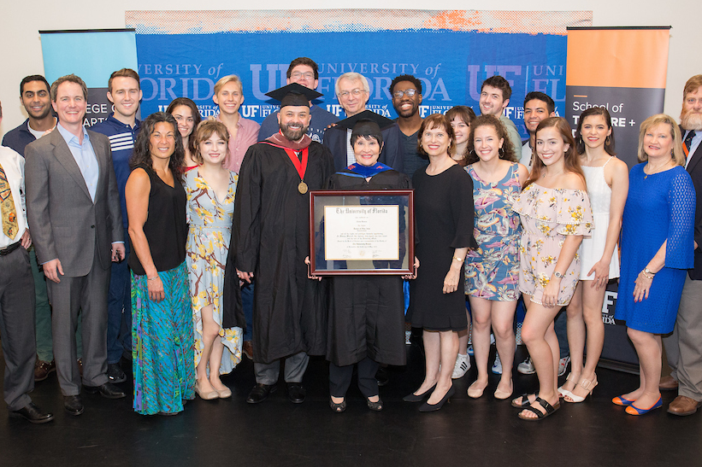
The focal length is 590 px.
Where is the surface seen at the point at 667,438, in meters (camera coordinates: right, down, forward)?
(1.86, 1.21, 3.51)

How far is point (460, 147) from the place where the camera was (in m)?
4.17

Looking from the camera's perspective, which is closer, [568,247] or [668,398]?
[568,247]

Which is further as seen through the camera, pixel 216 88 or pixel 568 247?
pixel 216 88

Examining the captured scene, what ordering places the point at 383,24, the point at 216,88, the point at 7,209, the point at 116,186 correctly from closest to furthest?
the point at 7,209 → the point at 116,186 → the point at 216,88 → the point at 383,24

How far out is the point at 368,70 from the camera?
18.5 feet

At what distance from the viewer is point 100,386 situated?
398 cm

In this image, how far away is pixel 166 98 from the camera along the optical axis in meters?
5.55

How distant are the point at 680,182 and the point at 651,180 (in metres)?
0.15

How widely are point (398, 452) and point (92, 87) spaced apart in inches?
167

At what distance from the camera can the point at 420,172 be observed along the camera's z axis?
3.70 metres

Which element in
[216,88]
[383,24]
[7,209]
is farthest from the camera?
[383,24]

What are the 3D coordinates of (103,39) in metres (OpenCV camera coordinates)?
(-2.30, -1.80, 5.38)

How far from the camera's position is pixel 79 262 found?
143 inches

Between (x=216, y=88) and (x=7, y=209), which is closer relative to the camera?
(x=7, y=209)

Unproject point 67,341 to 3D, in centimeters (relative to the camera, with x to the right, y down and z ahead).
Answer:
(-182, 70, 371)

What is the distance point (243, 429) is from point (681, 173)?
120 inches

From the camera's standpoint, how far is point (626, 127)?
17.4ft

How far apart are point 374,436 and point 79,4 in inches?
198

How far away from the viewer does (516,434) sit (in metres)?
3.51

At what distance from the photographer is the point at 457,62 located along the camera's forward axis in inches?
220

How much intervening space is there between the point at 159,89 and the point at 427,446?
405 cm

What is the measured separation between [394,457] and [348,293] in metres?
0.97
